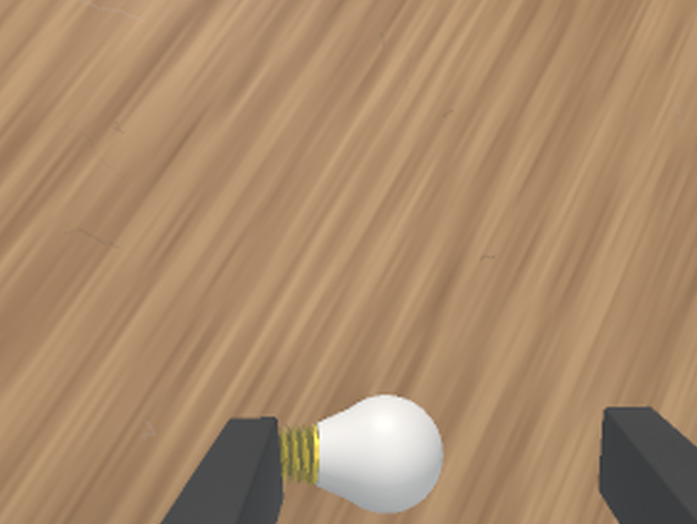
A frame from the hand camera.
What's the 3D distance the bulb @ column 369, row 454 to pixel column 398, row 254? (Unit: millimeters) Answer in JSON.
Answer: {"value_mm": 71}
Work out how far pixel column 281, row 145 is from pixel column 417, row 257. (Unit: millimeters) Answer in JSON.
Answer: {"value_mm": 59}
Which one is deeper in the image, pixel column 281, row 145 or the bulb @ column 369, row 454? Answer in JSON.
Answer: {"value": "pixel column 281, row 145"}
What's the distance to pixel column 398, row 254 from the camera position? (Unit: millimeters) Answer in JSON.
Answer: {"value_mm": 198}
